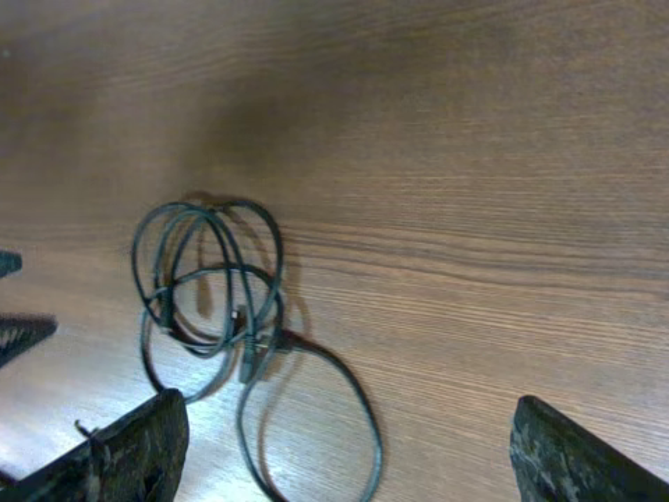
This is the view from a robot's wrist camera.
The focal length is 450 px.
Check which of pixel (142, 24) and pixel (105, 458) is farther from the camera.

pixel (142, 24)

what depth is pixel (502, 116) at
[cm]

Looks like 29.0 cm.

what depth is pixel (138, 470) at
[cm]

7.5 cm, roughly.

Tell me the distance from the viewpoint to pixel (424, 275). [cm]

Looks like 31.7 cm.

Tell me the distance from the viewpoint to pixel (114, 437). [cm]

It's 7.1 cm away.

